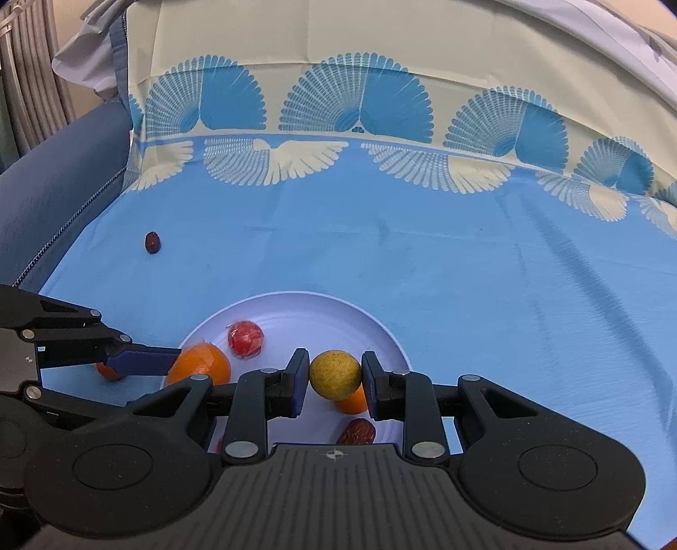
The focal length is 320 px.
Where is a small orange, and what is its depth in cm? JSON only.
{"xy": [203, 358], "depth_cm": 17.0}
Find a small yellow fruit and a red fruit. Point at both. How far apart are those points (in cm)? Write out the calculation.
Small yellow fruit: at (334, 375), depth ≈ 13.0 cm
Red fruit: at (245, 335), depth ≈ 25.5 cm
Difference in the image plane ≈ 7.5 cm
Depth difference = 25.5 − 13.0 = 12.5 cm
Total distance = √(difference in the image plane² + depth difference²) = √(7.5² + 12.5²) = 14.6 cm
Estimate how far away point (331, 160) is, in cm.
50.5
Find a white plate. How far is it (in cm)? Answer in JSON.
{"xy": [318, 323], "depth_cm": 28.6}
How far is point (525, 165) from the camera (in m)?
0.515
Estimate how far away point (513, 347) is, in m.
0.267
